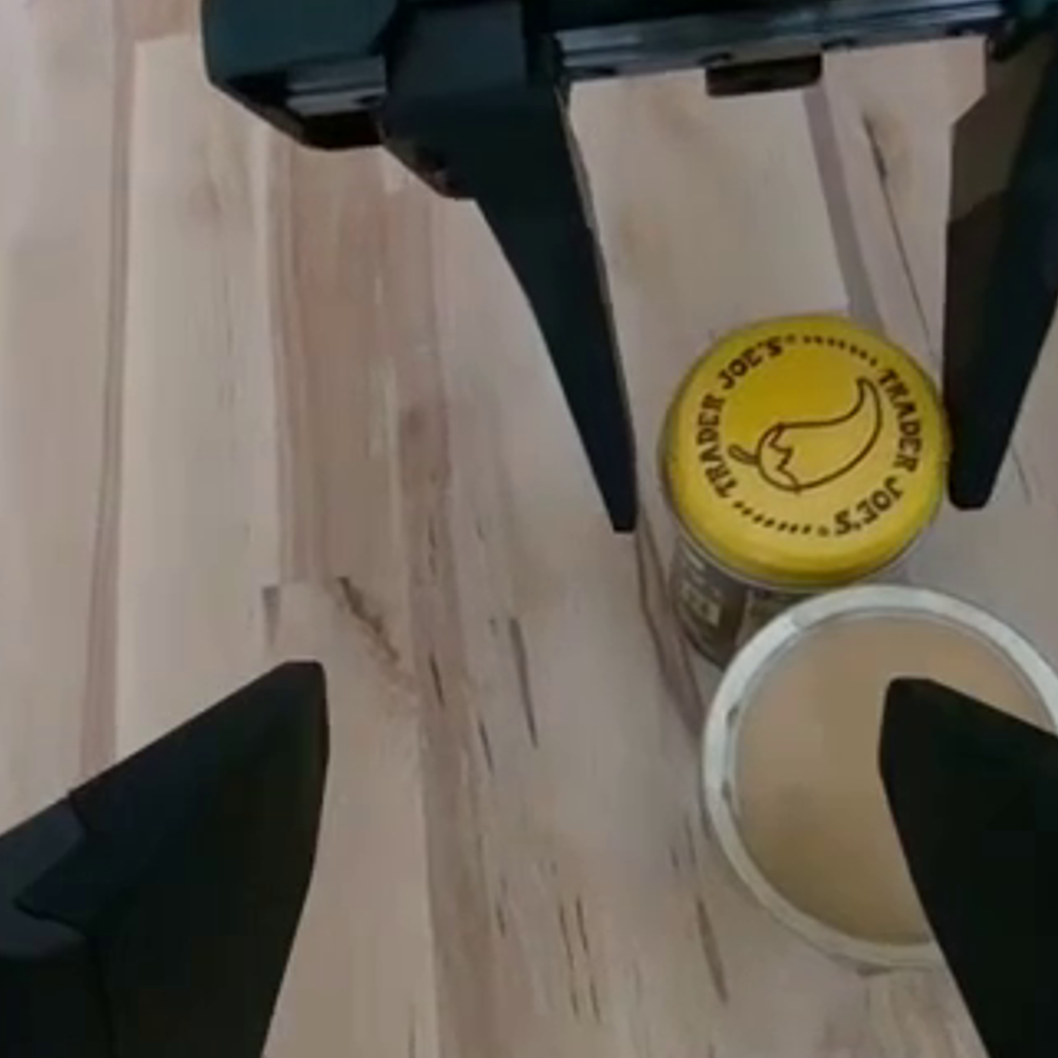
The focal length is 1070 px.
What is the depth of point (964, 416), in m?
0.177
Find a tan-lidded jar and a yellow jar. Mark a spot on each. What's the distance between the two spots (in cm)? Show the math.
Tan-lidded jar: at (795, 802), depth ~ 16.6 cm
Yellow jar: at (805, 440), depth ~ 18.3 cm
Gap in the image plane ~ 5.8 cm
Depth gap = 18.3 - 16.6 = 1.7 cm
Distance = sqrt(gap in the image plane**2 + depth gap**2) = sqrt(5.8**2 + 1.7**2) = 6.0 cm
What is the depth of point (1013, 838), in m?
0.084
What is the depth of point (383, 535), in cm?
30.8
